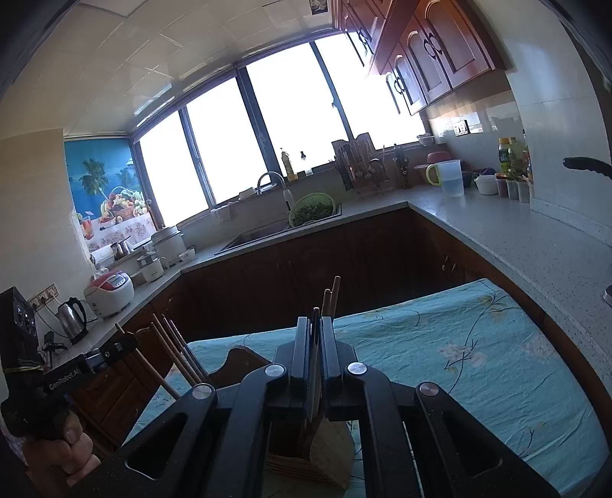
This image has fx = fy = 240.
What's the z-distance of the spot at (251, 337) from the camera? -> 18.9 inches
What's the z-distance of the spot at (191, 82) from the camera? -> 55.2 inches
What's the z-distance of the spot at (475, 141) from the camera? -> 40.0 inches
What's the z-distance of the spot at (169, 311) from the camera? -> 47.5 inches
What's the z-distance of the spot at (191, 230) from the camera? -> 76.6 inches
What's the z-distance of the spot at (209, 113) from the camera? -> 64.1 inches
